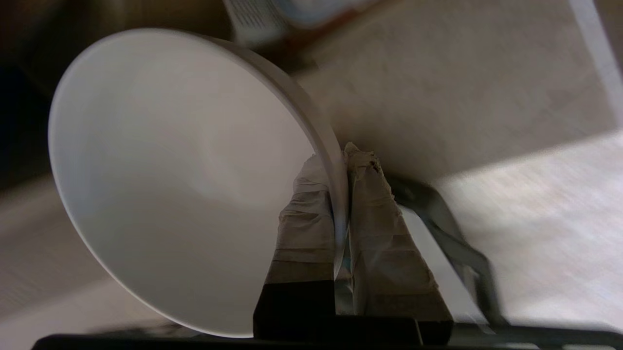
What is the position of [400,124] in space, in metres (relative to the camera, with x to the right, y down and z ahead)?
(0.177, -0.107, 0.646)

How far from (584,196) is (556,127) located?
0.151m

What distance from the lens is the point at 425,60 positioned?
58.2 cm

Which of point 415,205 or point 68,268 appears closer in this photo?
point 415,205

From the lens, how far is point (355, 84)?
64.6 cm

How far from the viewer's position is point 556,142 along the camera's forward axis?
0.559 metres

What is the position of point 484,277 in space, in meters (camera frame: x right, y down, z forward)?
(0.284, 0.170, 0.521)

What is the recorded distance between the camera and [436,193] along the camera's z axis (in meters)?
0.643

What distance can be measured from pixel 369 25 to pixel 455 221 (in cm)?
44.3

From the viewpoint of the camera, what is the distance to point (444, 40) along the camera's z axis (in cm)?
55.8

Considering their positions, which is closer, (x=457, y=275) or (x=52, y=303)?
(x=457, y=275)

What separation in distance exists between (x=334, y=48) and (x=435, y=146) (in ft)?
0.917

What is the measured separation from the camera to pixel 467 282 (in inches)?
20.89

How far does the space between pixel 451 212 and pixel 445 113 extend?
220 mm

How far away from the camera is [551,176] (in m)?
0.586

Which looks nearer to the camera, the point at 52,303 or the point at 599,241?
the point at 599,241

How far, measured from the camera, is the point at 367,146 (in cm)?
69.2
